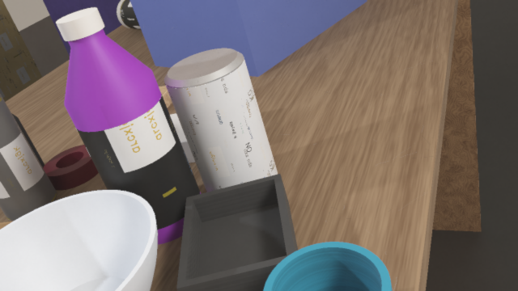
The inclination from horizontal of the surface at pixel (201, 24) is 90°.
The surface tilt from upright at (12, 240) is 20°.
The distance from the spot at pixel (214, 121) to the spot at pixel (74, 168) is 223 millimeters.
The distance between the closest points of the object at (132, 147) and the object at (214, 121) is 5 millimeters.
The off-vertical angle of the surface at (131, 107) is 0°.
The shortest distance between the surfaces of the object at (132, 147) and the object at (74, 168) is 110 millimeters.
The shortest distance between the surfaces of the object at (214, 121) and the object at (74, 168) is 156 millimeters.
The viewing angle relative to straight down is 61°.
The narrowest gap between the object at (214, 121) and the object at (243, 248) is 8 millimeters.
